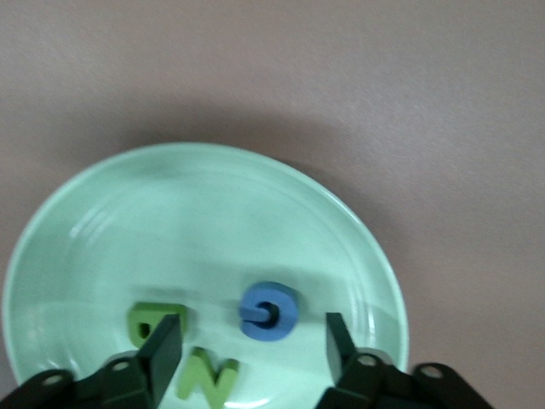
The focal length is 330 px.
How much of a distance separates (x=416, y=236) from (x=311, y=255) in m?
0.055

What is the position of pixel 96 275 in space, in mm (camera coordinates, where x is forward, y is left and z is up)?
(176, 96, -38)

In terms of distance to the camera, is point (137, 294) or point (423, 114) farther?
point (137, 294)

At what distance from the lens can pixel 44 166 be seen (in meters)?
0.172

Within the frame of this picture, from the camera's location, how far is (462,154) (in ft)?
0.522

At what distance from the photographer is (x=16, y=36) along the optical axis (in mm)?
160

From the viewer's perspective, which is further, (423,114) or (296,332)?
(296,332)

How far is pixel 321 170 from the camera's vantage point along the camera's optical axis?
0.540ft

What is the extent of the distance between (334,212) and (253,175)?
4.2 centimetres

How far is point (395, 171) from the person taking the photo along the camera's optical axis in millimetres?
163

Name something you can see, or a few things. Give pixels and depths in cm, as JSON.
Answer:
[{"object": "pale mint plate", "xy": [214, 212], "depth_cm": 16.7}]

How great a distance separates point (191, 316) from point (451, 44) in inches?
7.40

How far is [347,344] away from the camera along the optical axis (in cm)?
12.4

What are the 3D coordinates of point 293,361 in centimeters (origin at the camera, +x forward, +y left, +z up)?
(18.2, -1.0, -8.6)

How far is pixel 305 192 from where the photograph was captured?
0.500 ft

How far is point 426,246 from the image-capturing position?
16.9 centimetres

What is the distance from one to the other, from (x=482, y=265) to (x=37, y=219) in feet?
0.716
